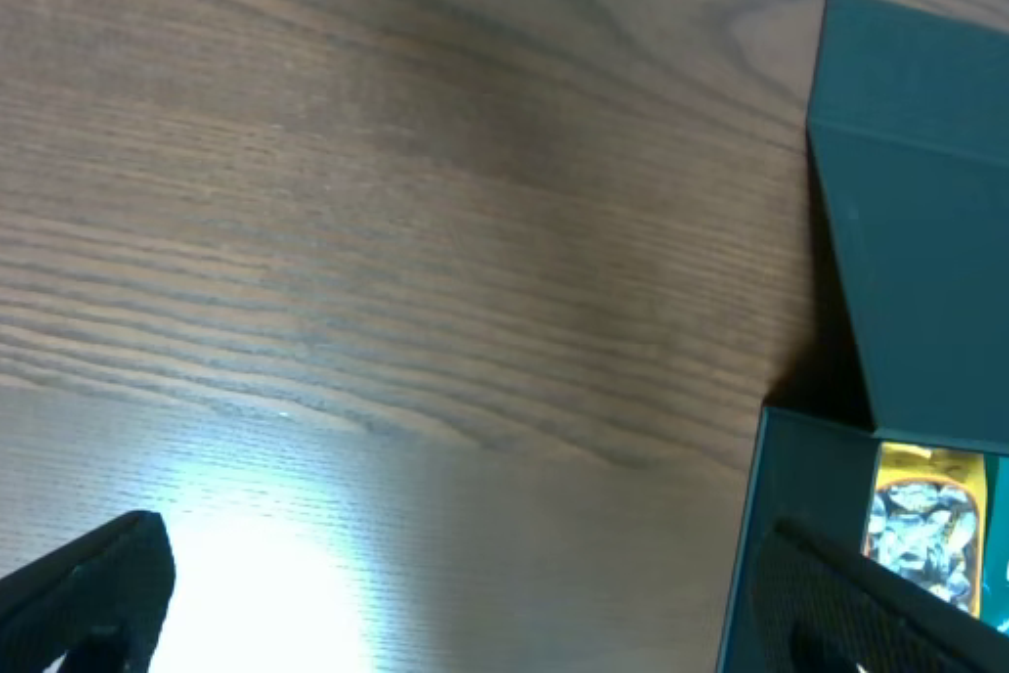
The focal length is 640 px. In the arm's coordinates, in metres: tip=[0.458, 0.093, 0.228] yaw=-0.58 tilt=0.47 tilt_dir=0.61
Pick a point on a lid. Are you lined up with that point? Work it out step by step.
Lid: pixel (945, 96)
Going straight down, the gripper lands at: (370, 376)
Offset right in the image ~ 0.340 m
Offset up in the image ~ 0.164 m
Image right, in the arm's axes = (cos(yaw), sin(yaw)) = (cos(-0.58), sin(-0.58)) = (0.836, -0.548)
Image up, in the arm's axes = (-sin(yaw), cos(yaw)) = (0.548, 0.836)
Move = offset right * image right + offset up * image up = 0.340 * (0.836, -0.548) + 0.164 * (0.548, 0.836) = (0.374, -0.049) m
New position = tip + move = (0.458, 0.093) + (0.374, -0.049) = (0.832, 0.044) m
Length of the move = sqrt(0.374**2 + (-0.049)**2) = 0.377 m
Lined up (within 0.02 m)? 0.377 >= 0.02, so no
